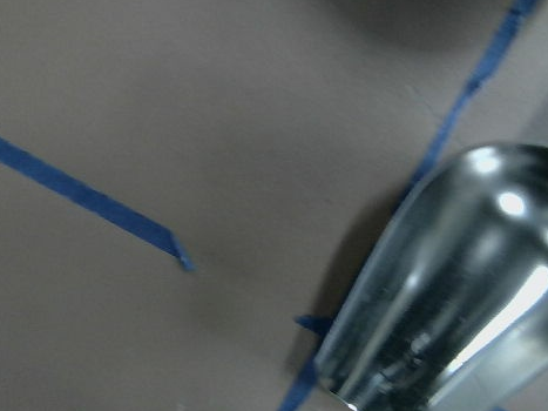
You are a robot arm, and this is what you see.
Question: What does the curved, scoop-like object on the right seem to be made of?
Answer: It seems to be made of shiny metal.

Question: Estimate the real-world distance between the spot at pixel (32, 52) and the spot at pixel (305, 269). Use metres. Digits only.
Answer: 0.161

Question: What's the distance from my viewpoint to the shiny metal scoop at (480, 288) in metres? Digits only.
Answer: 0.231

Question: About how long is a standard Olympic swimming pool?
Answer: An Olympic swimming pool is 50 metres long.

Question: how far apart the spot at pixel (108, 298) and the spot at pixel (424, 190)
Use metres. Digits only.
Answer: 0.152

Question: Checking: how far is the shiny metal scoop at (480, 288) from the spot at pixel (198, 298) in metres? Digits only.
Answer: 0.127

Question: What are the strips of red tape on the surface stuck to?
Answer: The tape is blue, and it's on a greyish-brown surface.

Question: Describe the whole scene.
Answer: A shiny, scoop-shaped object lies on the right side of a plain greyish-brown surface. Strips of blue tape run across the surface, one on the left and another passing by the shiny object. The picture is somewhat blurry, with bright reflections on the object.

